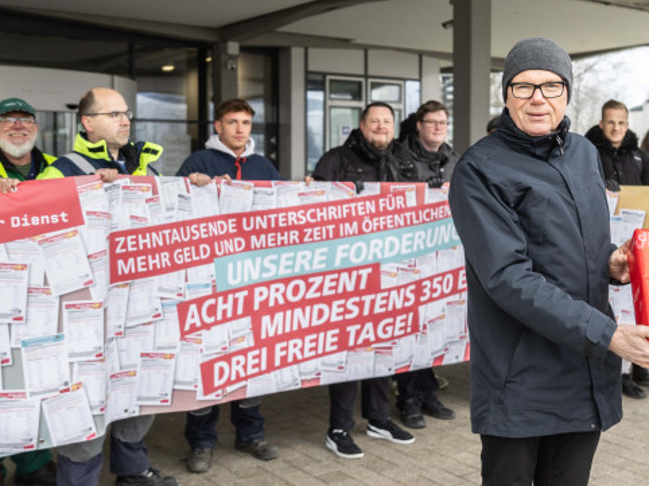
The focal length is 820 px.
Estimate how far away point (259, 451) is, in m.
5.180
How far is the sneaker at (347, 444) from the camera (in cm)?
521.9
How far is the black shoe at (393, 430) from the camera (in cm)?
553.9
